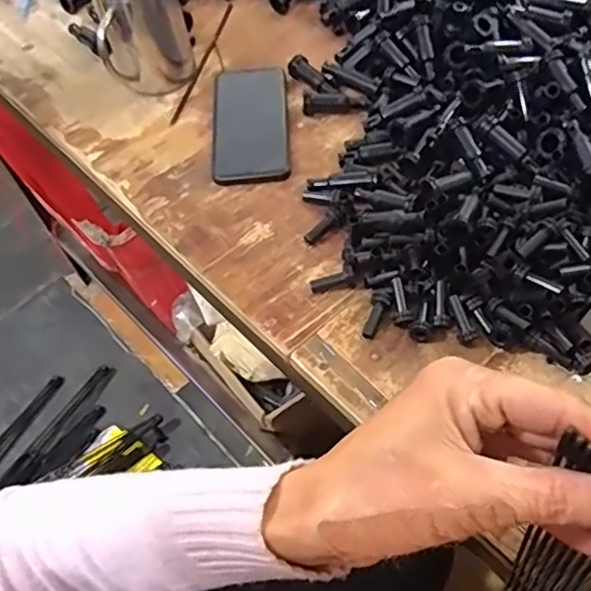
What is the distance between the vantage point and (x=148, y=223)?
0.588 metres

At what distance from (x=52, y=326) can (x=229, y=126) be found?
3.172 feet

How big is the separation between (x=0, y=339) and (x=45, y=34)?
85.9cm

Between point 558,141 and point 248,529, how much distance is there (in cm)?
41.4

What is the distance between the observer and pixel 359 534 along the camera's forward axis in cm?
22.3

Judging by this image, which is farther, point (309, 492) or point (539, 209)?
point (539, 209)

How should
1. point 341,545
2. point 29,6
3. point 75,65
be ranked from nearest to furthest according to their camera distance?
point 341,545, point 75,65, point 29,6

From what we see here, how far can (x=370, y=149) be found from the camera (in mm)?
590

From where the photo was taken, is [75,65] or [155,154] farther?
[75,65]

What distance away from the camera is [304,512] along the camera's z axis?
0.235m

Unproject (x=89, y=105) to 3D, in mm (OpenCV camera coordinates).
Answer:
(-216, -200, 694)

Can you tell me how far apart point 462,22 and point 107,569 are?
57.8 centimetres

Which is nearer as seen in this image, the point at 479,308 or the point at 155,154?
the point at 479,308

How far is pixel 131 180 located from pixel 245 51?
219 millimetres

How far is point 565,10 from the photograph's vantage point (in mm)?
608

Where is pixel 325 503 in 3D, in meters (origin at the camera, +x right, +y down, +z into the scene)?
(0.012, 0.080, 0.231)

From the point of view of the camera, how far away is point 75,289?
1.477 m

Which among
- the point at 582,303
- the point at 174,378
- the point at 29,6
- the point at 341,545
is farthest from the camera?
the point at 174,378

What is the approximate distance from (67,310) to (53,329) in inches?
2.06

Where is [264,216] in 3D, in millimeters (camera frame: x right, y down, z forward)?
(-26, -71, 574)

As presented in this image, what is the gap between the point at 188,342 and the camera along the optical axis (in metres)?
1.144

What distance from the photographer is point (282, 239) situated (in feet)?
1.833

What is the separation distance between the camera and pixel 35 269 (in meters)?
1.505
